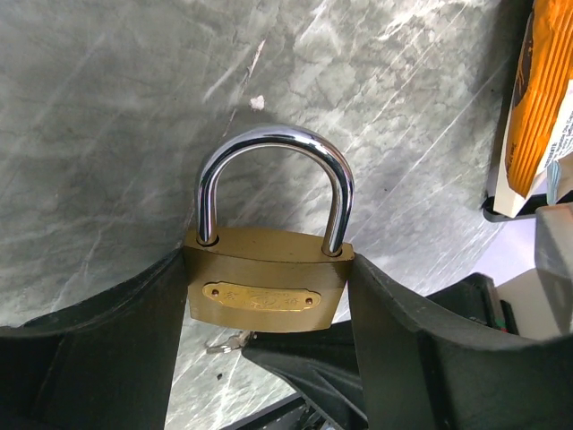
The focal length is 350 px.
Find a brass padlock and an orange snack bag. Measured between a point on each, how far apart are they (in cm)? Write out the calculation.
Brass padlock: pixel (260, 279), depth ≈ 13.9 cm
Orange snack bag: pixel (535, 145), depth ≈ 20.6 cm
Offset in the image plane ≈ 17.2 cm
Depth offset = 20.6 − 13.9 = 6.7 cm
Distance = √(offset in the image plane² + depth offset²) = √(17.2² + 6.7²) = 18.5 cm
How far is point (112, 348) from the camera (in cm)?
7.7
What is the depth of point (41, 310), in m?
0.123
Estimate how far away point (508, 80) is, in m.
0.263
